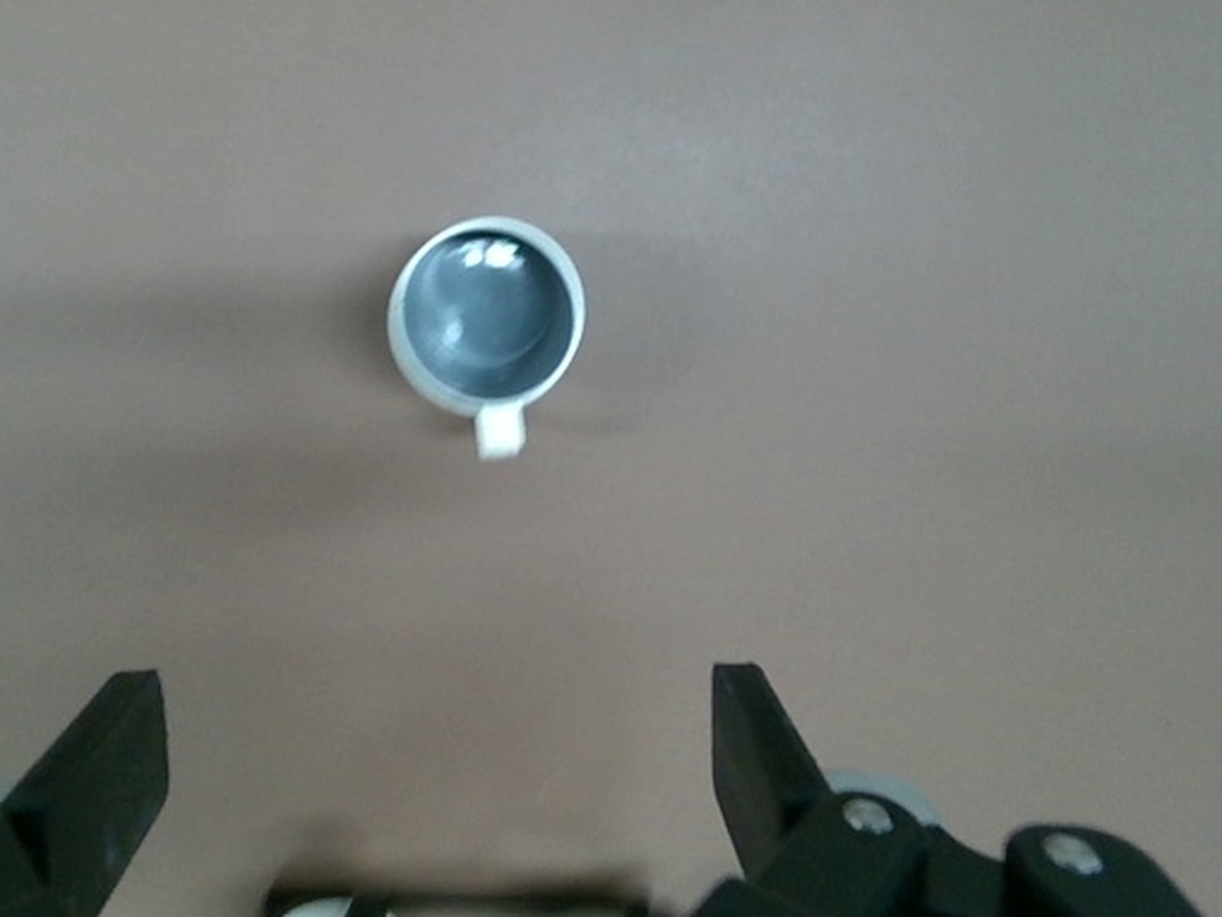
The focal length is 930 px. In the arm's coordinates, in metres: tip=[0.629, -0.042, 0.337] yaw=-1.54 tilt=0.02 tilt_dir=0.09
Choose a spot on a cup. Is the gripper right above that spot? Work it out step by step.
Cup: pixel (488, 318)
Where the gripper would land: (472, 414)
Error right in the picture: about 0.008 m
Error up in the picture: about 0.044 m
Picture right, in the arm's axes = (cos(yaw), sin(yaw)) = (cos(-1.54), sin(-1.54)) = (0.031, -1.000)
Picture up, in the arm's axes = (-sin(yaw), cos(yaw)) = (1.000, 0.031)
Move = error right * picture right + error up * picture up = 0.008 * (0.031, -1.000) + 0.044 * (1.000, 0.031) = (0.044, -0.007) m
Goal = tip + move = (0.629, -0.042) + (0.044, -0.007) = (0.673, -0.049) m
Length of the move = sqrt(0.044^2 + (-0.007)^2) = 0.045 m
Lined up (within 0.02 m)? 0.045 >= 0.02, so no
